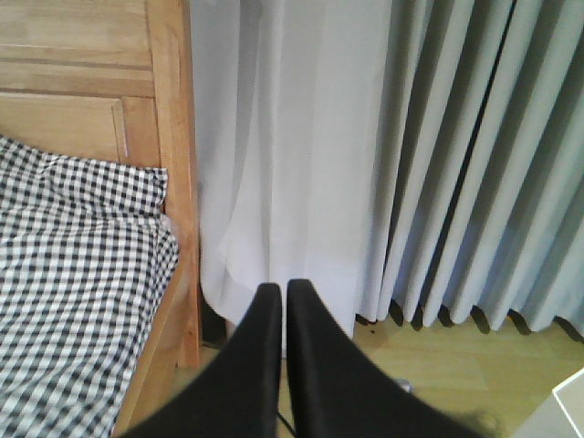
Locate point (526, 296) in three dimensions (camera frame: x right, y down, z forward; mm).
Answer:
(742, 294, 1395)

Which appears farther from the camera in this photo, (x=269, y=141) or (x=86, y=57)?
(x=269, y=141)

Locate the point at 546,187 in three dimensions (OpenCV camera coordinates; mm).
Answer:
(665, -32, 1154)

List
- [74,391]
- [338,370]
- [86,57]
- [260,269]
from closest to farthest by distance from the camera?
[338,370]
[74,391]
[86,57]
[260,269]

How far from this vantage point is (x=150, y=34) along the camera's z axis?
80.8 cm

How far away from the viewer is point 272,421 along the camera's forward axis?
2.42 inches

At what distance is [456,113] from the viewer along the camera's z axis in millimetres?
1098

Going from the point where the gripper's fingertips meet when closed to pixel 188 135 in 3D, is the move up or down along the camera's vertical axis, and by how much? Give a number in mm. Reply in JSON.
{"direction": "up", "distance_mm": 158}

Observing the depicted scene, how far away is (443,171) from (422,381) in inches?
22.66

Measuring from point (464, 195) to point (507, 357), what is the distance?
539mm

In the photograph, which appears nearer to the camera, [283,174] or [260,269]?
[283,174]

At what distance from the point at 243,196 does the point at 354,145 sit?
0.922 ft

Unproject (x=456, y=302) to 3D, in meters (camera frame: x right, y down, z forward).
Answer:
(0.520, 0.308, 1.366)

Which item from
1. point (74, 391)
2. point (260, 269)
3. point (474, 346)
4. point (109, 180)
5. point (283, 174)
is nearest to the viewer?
point (74, 391)

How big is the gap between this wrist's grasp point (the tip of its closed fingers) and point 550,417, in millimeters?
415

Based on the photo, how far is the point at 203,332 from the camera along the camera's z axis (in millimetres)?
1271

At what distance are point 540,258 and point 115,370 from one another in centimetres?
119.6

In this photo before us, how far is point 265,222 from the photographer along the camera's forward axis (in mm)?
1039

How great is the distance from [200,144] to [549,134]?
863mm

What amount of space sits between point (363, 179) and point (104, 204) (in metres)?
0.56

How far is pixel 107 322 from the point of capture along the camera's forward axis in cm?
66.4

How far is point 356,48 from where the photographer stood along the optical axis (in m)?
0.92

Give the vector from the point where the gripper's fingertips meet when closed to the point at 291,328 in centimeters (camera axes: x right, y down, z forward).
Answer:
(0.2, -0.2, -2.0)

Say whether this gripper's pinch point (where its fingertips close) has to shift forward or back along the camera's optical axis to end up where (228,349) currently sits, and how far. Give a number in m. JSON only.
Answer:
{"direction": "back", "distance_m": 0.036}

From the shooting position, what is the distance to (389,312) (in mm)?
1457

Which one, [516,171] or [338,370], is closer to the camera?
[338,370]

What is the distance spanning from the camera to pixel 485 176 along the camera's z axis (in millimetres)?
1208
